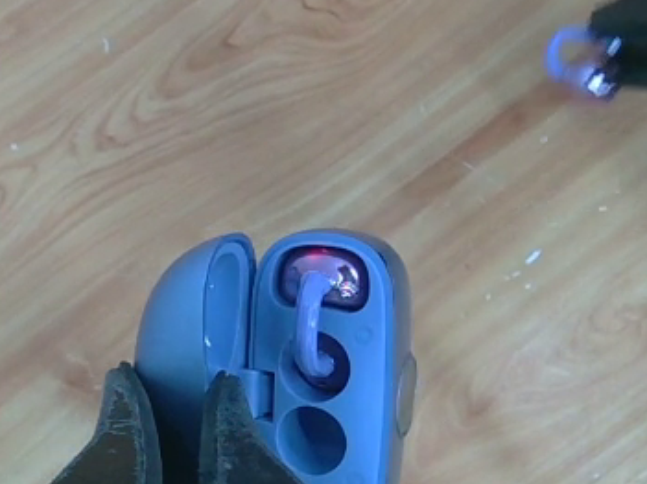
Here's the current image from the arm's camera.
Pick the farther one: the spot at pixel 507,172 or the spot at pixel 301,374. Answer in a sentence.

The farther one is the spot at pixel 507,172.

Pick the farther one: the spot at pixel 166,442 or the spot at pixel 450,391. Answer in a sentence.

The farther one is the spot at pixel 450,391.

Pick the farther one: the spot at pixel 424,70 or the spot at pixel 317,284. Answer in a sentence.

The farther one is the spot at pixel 424,70.

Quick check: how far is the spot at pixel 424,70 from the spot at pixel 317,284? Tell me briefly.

Looks like 10.4 in.

